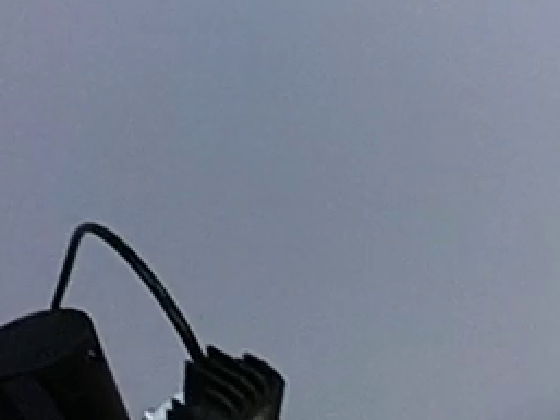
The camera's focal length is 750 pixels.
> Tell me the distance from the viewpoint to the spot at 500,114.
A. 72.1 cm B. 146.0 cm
A
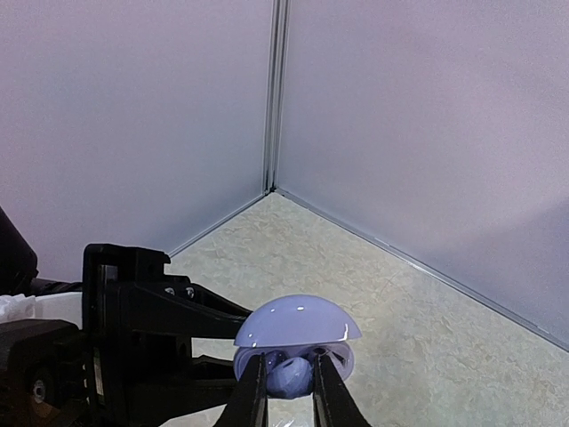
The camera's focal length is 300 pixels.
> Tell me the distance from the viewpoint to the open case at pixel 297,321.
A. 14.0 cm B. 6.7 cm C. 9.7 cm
C
